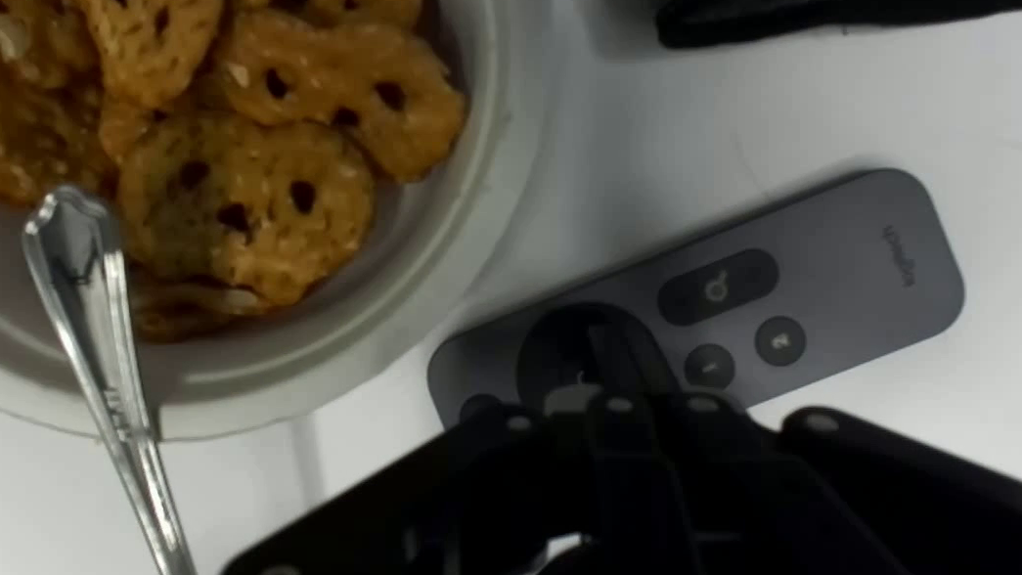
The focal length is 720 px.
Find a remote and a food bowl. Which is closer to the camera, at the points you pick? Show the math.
Remote: pixel (847, 275), depth ≈ 18.8 cm
Food bowl: pixel (479, 231), depth ≈ 13.8 cm
Depths: 13.8 < 18.8
Answer: food bowl
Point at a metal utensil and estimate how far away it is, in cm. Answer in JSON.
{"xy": [113, 367], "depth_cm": 13.5}
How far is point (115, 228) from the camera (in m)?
0.133
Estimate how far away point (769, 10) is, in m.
0.177
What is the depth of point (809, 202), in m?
0.188
